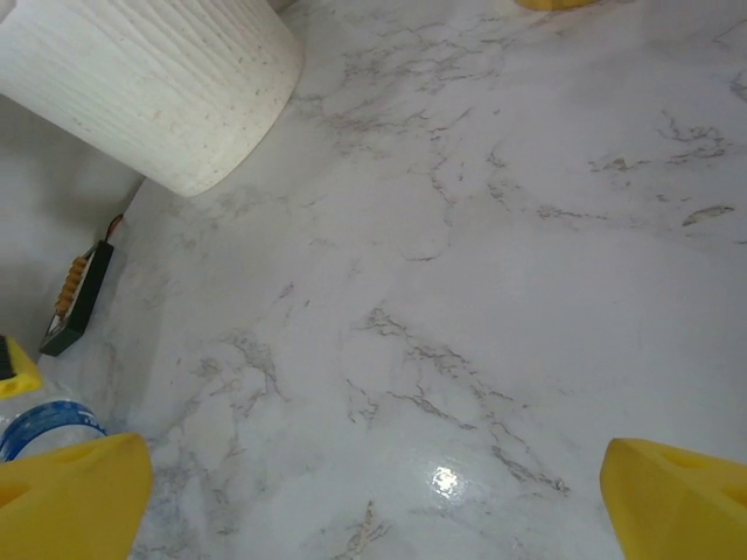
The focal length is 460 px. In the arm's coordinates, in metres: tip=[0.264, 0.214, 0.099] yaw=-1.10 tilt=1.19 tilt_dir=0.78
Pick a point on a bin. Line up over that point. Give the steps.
Bin: pixel (153, 82)
Going straight down, the gripper lands at: (539, 524)
Error right in the image ≈ -0.208 m
Error up in the image ≈ 0.336 m
Image right, in the arm's axes = (cos(yaw), sin(yaw)) = (cos(-1.10), sin(-1.10)) = (0.454, -0.891)
Image up, in the arm's axes = (-sin(yaw), cos(yaw)) = (0.891, 0.454)
Move = error right × image right + error up × image up = -0.208 × (0.454, -0.891) + 0.336 × (0.891, 0.454) = (0.205, 0.338) m
Target = tip + move = (0.264, 0.214) + (0.205, 0.338) = (0.469, 0.552) m
Distance to move = √(0.205² + 0.338²) = 0.395 m
Lined up before moving (within 0.02 m)? 0.395 ≥ 0.02, so no
